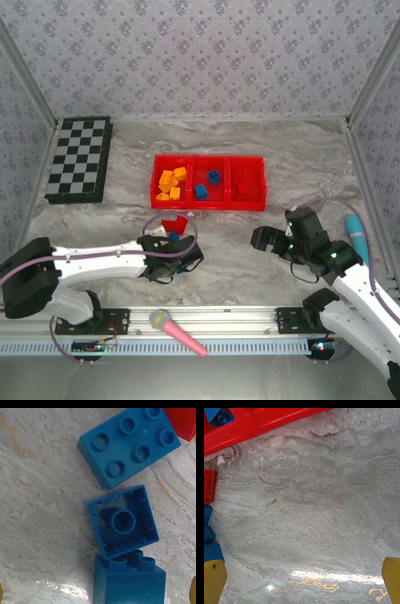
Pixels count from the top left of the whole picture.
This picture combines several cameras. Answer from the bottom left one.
The upturned blue lego at (122,521), left of the hand or right of it?
Answer: right
The tall blue lego at (129,595), left of the hand or right of it?
Answer: right
Quick one: depth of the upturned blue lego at (122,521), in cm? Roughly is fine. Say it as you would aloud.
Answer: twelve centimetres
